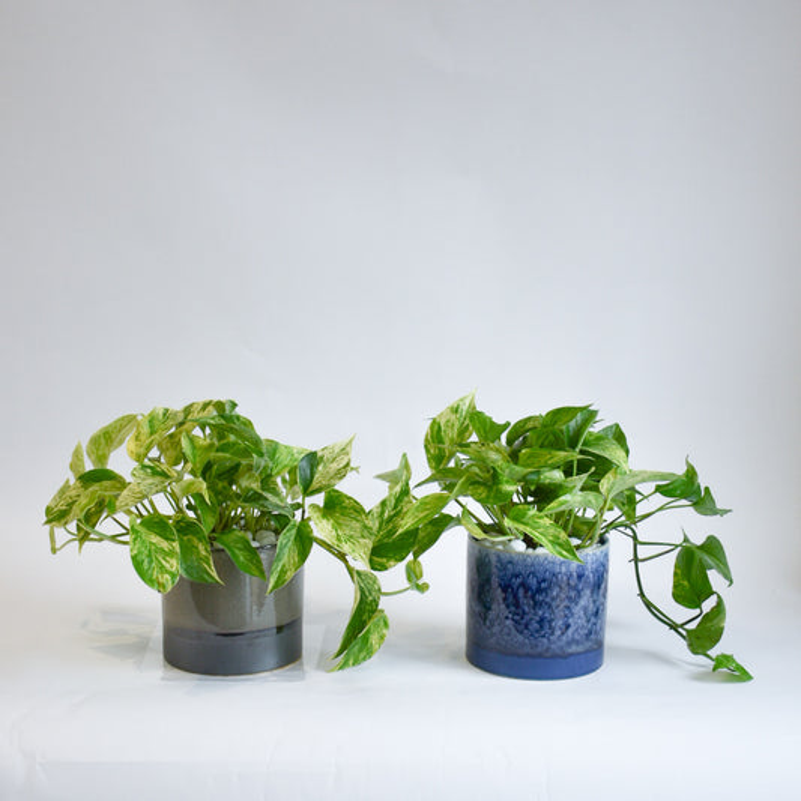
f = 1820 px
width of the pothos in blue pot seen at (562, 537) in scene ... 0.28m
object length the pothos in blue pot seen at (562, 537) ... 0.42m
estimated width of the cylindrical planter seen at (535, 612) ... 0.15m
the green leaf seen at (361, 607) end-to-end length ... 0.09m
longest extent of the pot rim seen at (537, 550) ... 0.14m
